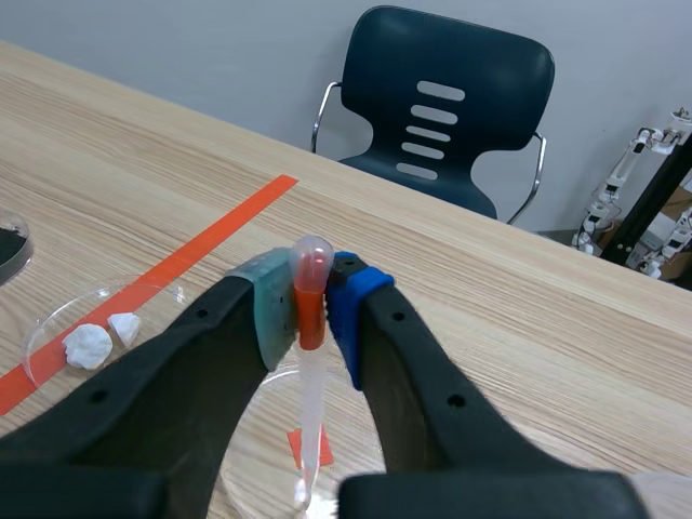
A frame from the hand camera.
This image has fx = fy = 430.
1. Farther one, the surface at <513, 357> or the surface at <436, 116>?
The surface at <436, 116>
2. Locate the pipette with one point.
<311, 372>
